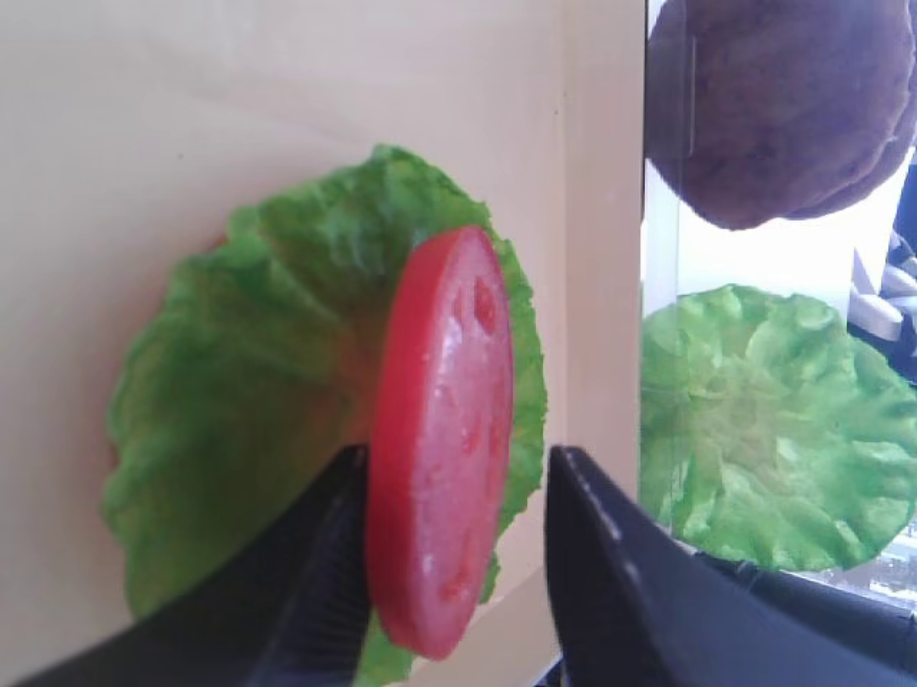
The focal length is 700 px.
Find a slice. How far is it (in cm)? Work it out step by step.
Pixel: (444, 407)
Endpoints: (416, 652), (465, 228)
Span in the image = √((465 − 416)² + (652 − 228)²) = 427 px
Real span ≈ 6.8 cm
Depth = focal length × real span ÷ span in the image = 700 × 6.8 ÷ 427 = 11.1 cm
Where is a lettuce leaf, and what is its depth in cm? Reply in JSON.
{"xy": [778, 422], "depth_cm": 27.3}
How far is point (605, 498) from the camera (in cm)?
9.6
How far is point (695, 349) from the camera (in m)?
0.28
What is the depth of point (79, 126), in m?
0.12
